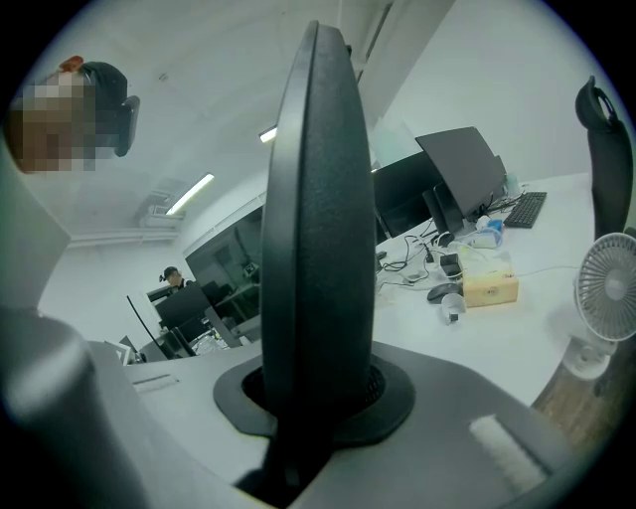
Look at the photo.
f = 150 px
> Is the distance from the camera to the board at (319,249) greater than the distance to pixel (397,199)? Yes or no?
no
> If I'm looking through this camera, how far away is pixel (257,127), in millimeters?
approximately 2296 millimeters
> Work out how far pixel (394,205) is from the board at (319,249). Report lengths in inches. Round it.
approximately 34 inches
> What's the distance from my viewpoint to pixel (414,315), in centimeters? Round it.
approximately 34 centimeters
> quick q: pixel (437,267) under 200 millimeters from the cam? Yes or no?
no
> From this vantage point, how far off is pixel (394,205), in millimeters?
approximately 750 millimeters
